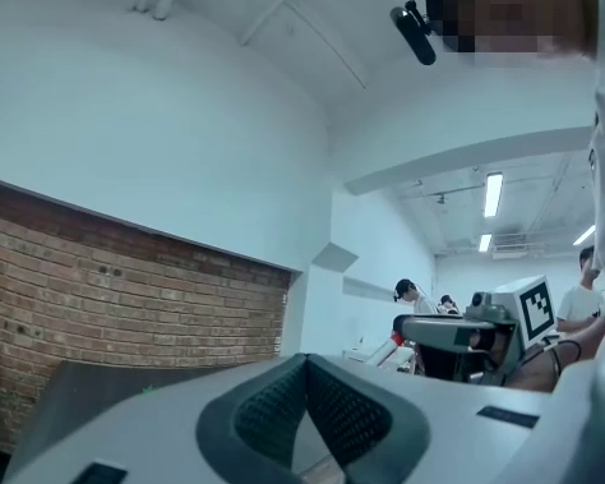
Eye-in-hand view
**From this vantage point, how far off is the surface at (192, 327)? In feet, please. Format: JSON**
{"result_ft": 2.9}

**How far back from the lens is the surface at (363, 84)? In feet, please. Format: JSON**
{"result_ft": 5.1}

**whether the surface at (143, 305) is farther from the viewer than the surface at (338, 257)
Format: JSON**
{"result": false}

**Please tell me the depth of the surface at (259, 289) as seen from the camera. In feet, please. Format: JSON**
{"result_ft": 4.0}

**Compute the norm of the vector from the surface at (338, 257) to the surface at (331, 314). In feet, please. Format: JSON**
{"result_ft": 1.5}

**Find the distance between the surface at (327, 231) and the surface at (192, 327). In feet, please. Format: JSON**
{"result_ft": 3.3}

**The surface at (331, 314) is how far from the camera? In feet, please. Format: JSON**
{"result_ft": 4.6}

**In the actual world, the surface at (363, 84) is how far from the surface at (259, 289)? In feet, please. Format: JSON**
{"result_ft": 6.7}

